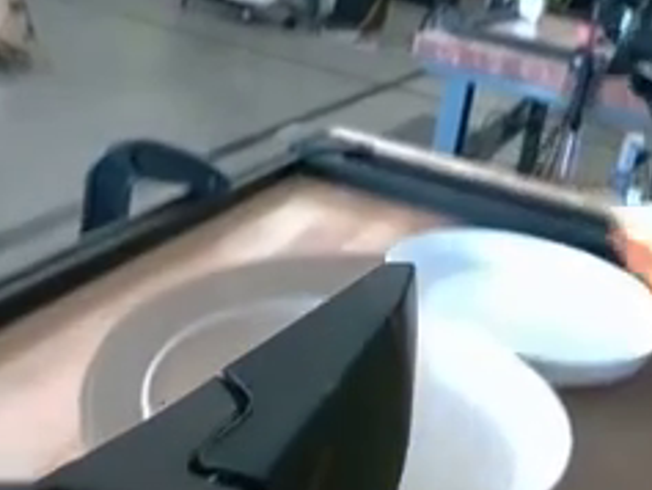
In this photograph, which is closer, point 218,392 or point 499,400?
point 218,392

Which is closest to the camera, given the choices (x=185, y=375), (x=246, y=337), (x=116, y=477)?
(x=116, y=477)

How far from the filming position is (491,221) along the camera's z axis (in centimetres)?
80.0

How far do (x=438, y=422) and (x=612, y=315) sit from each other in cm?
18.3

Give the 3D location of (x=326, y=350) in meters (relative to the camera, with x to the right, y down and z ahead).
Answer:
(0.000, 0.009, 0.083)

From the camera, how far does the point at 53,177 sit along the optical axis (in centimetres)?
329.2

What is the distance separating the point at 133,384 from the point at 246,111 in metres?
3.929

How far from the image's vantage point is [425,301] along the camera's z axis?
1.967 feet

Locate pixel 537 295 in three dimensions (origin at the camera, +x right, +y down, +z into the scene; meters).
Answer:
(0.147, 0.036, 0.609)

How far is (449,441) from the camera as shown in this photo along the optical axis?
0.456m

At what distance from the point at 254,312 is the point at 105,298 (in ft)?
0.374

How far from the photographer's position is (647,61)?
51.7cm

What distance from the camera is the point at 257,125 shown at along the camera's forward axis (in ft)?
13.709

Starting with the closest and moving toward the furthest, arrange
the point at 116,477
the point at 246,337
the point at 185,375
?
1. the point at 116,477
2. the point at 185,375
3. the point at 246,337

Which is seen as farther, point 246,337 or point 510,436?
point 246,337

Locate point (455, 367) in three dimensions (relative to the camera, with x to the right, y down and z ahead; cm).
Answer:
(7.3, 6.8, 50.0)

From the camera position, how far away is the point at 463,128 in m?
2.061

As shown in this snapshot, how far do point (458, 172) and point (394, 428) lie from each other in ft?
2.680

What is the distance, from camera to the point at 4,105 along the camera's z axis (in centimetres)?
391.9

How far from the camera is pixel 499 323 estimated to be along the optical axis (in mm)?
576

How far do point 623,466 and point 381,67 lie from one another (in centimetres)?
492.7

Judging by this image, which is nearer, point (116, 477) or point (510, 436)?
point (116, 477)

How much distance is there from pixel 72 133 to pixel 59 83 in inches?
26.95
